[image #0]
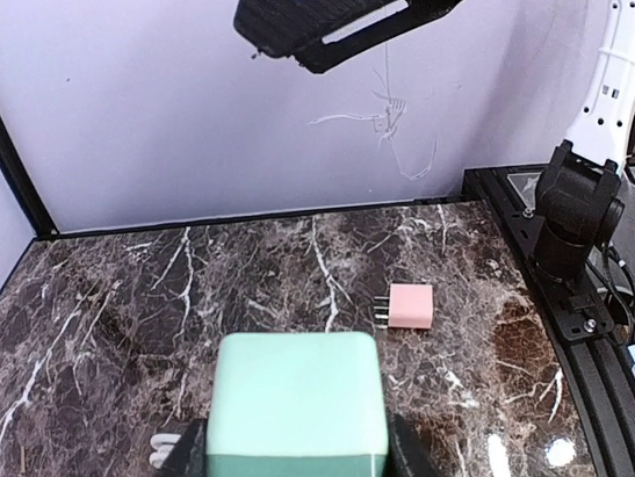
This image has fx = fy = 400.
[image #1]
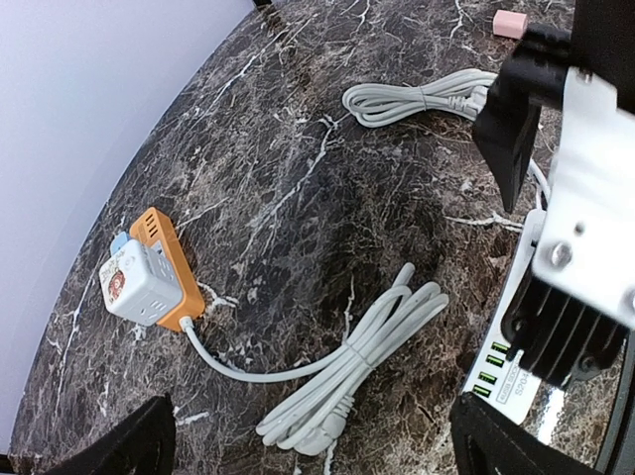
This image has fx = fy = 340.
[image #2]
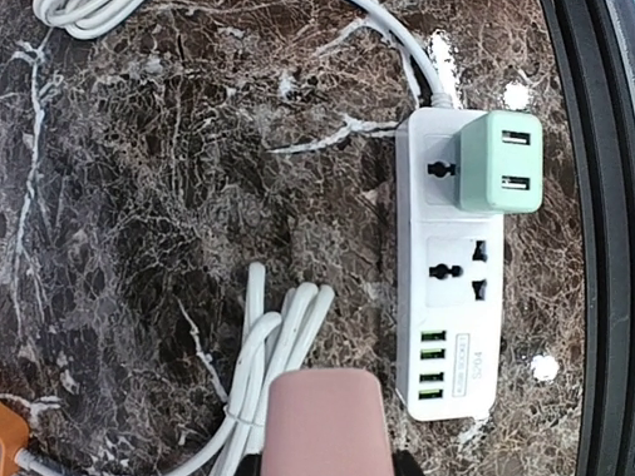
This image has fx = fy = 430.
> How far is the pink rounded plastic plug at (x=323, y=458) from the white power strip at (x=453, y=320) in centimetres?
14.2
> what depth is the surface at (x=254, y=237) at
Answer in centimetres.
23.1
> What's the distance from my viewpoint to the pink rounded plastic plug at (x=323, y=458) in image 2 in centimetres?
7.6
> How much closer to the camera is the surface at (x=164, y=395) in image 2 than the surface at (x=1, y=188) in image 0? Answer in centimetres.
27.9
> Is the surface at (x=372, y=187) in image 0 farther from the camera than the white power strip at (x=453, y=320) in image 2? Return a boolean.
true
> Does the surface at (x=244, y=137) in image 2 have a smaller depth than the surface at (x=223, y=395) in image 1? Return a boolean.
true
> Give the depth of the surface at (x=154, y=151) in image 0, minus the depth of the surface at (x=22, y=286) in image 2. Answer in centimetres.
30.7
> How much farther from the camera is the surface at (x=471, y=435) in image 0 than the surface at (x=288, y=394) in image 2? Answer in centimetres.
19.9
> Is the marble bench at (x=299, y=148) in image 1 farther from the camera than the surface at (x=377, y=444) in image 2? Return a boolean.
true
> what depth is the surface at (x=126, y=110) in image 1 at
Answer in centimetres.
53.3
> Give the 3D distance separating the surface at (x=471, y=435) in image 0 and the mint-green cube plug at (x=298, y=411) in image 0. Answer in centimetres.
27.7
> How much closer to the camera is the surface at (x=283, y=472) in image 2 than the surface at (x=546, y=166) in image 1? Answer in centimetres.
18.8
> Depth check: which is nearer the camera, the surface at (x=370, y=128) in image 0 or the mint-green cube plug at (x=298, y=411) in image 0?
mint-green cube plug at (x=298, y=411) in image 0
